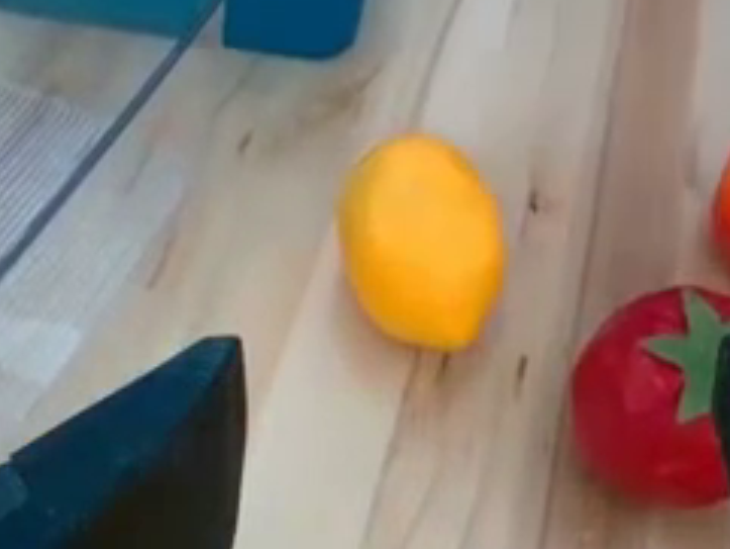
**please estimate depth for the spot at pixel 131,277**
35.2 cm.

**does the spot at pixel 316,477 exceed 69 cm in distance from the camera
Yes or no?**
No.

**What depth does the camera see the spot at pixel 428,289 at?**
31.4 cm.

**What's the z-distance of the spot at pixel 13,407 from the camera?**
32.1 cm.

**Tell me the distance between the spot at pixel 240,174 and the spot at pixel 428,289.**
10.7 cm.

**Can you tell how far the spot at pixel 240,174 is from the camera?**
38.4 cm.

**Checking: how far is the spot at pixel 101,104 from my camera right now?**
39.7 cm.

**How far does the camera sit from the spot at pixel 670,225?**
38.6 cm.

